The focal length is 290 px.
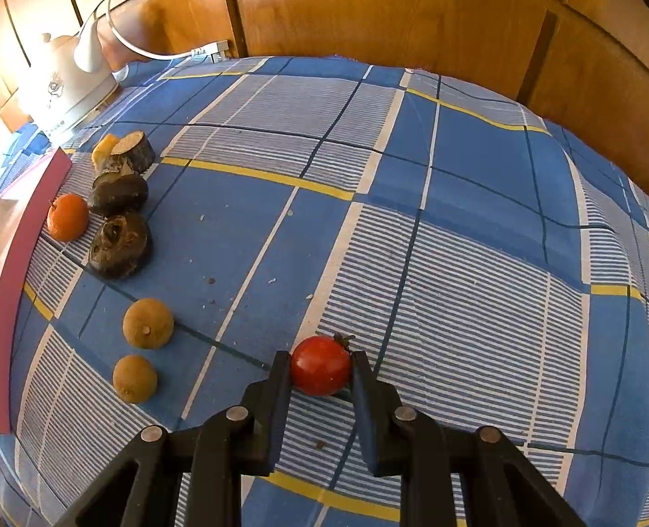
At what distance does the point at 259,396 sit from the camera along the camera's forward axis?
8.4cm

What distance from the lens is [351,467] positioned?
0.327ft

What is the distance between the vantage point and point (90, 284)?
0.147 m

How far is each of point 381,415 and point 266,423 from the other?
0.035 m

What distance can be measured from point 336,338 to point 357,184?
0.321 ft

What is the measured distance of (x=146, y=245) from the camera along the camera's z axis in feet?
0.481

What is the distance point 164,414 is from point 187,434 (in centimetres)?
6.5

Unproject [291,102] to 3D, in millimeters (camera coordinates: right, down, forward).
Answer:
(-29, -148, 229)

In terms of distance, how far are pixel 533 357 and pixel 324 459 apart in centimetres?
12.3

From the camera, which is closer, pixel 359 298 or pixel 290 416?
pixel 290 416

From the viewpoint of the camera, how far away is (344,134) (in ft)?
0.659

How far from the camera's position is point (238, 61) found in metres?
0.296

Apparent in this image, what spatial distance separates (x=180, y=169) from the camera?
194 mm

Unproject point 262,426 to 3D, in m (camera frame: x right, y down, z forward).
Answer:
(-0.018, 0.047, 0.071)

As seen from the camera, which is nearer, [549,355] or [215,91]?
[549,355]

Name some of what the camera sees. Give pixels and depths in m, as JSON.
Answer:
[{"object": "small red tomato", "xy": [321, 365], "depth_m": 0.105}]

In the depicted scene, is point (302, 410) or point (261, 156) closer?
point (302, 410)

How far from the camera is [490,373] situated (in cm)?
11.8
